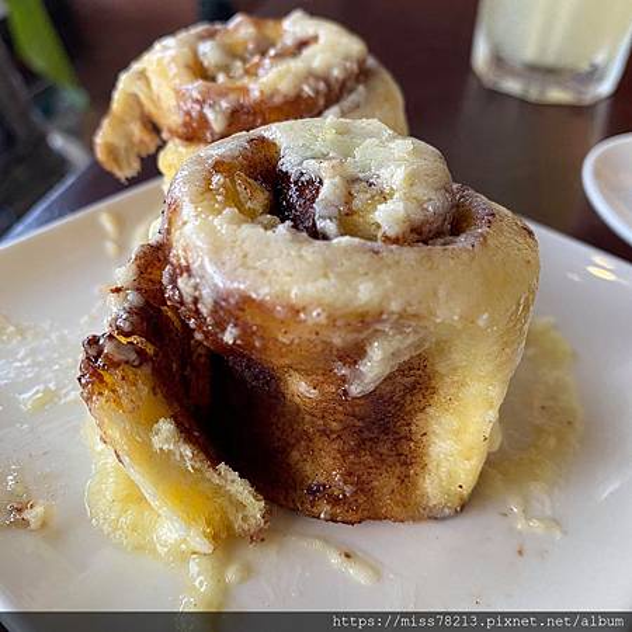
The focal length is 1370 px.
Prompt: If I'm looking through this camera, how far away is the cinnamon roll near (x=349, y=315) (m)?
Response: 0.242 meters

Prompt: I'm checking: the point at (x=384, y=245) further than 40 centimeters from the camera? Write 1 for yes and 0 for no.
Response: 0

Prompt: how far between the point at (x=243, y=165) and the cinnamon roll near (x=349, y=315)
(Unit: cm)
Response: 4.4 centimeters

